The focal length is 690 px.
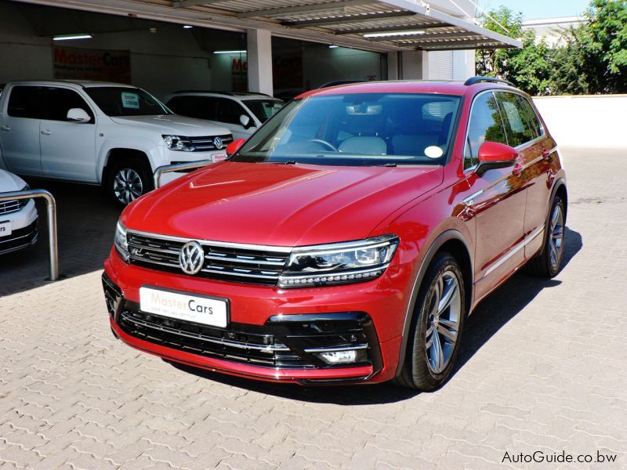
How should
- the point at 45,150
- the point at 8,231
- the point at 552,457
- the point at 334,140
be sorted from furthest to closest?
1. the point at 45,150
2. the point at 8,231
3. the point at 334,140
4. the point at 552,457

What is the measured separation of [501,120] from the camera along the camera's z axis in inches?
209

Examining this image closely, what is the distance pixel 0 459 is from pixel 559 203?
517 cm

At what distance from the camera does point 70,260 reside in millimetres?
7484

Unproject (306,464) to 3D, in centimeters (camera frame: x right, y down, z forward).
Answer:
(-3, 109, 326)

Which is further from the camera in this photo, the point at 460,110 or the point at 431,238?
the point at 460,110

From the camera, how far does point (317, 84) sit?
26594 mm

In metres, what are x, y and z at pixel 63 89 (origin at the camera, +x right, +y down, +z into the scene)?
(-3.95, -2.30, 10.90)

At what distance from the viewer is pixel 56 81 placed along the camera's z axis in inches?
432

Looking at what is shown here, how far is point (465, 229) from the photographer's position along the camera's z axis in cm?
409

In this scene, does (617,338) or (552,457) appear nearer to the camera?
(552,457)

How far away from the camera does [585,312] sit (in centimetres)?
548

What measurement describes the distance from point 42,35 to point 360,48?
9.62 m

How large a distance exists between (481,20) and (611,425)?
36.3 metres

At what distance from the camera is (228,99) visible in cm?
1327

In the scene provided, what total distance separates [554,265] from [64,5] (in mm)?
8602

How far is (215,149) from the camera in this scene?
10.5 metres

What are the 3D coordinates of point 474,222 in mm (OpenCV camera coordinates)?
(992, -80, 4246)

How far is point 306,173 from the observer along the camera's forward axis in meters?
4.23

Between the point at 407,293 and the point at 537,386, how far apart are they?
3.98ft

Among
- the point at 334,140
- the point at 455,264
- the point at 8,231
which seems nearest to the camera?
the point at 455,264

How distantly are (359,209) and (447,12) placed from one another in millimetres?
21536

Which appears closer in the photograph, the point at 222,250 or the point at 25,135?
the point at 222,250
